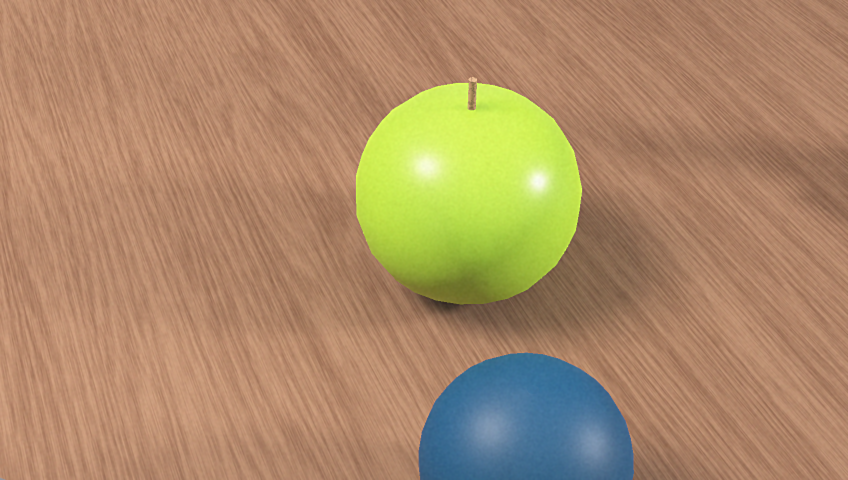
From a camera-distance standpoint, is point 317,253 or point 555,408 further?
point 317,253

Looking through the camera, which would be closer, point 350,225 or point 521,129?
point 521,129

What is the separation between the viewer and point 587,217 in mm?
400

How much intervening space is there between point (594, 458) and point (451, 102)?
12.3cm

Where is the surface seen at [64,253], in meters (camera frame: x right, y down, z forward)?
(-0.123, 0.005, 0.383)

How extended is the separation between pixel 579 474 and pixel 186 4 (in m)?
0.33

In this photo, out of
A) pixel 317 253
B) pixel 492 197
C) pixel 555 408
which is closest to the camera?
pixel 555 408

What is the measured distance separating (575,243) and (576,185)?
5.0cm

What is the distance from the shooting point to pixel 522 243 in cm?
32.8

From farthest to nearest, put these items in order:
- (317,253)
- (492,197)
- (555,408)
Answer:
(317,253), (492,197), (555,408)

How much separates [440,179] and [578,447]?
9.5 centimetres

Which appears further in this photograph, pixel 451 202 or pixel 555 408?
pixel 451 202

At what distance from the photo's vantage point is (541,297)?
0.37m

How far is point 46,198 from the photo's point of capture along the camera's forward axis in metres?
0.41

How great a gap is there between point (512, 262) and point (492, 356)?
3.5cm

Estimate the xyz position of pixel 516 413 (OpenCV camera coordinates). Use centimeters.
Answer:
(2.2, 4.1, 26.3)

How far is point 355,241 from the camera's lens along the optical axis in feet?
1.28

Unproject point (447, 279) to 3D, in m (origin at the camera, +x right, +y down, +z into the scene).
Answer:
(0.007, 0.012, 0.334)

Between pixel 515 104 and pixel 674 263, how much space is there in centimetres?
8.7

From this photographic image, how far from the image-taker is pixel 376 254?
34.9cm

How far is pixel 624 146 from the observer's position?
431 mm

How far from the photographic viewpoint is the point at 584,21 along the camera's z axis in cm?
50.1

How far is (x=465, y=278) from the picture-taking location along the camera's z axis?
13.08 inches
